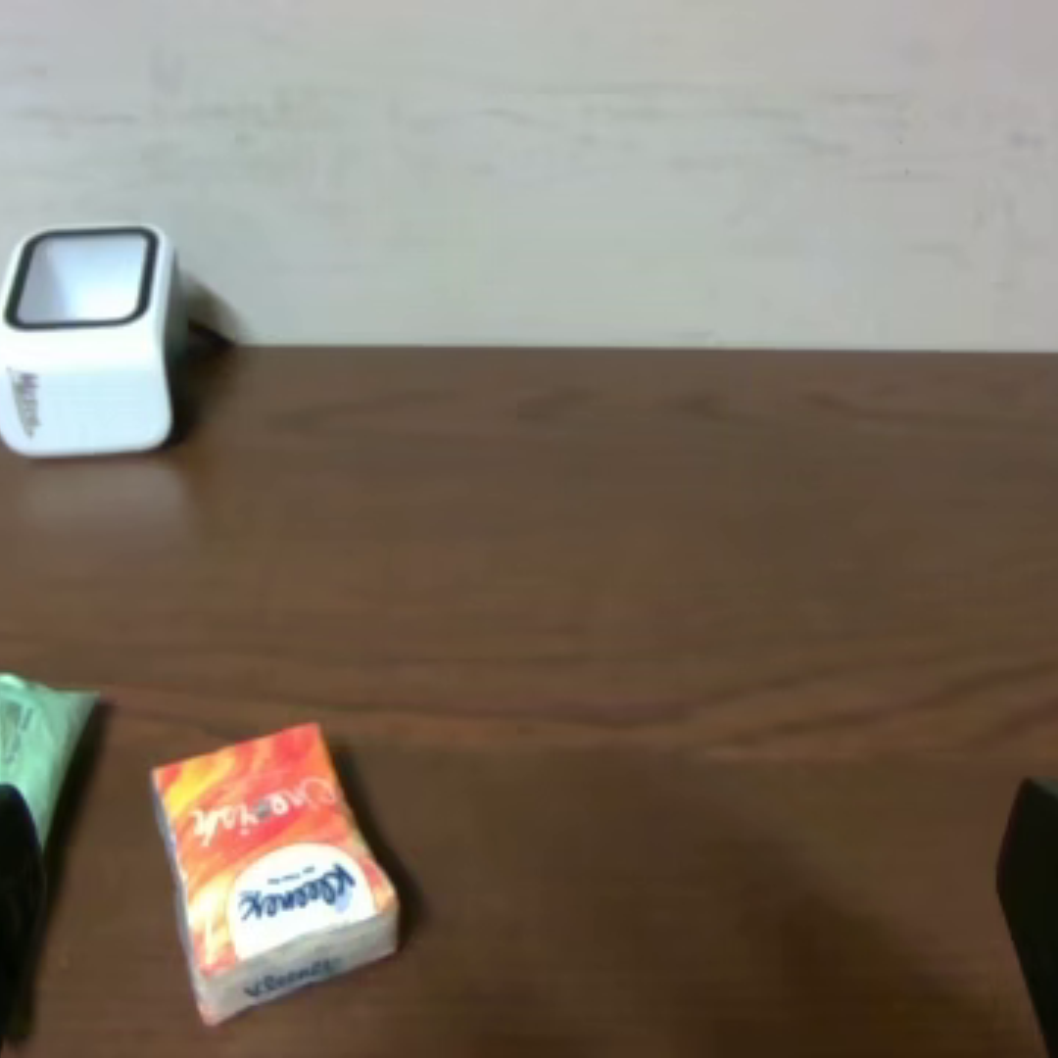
Prompt: 70 mm wide hole, the orange snack packet pass or not
Response: Yes.

Prompt: Length of the orange snack packet (longest side)? Roughly is fine.
Response: Roughly 69 mm at its longest.

